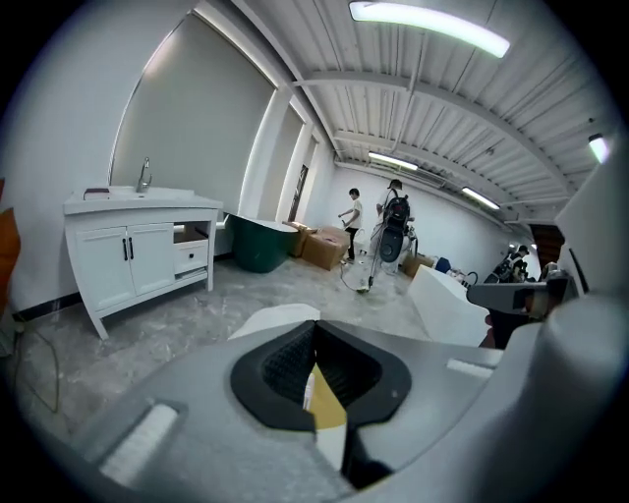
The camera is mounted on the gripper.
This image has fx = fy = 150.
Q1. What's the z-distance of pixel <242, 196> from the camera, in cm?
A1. 175.5 centimeters.

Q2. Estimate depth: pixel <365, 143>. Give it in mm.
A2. 2580 millimeters.

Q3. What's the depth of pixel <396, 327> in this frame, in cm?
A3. 134.1 centimeters.

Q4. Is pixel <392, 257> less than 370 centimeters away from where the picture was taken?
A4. Yes.

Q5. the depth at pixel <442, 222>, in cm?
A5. 331.8 centimeters.

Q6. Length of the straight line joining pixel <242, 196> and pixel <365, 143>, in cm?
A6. 261.6 centimeters.

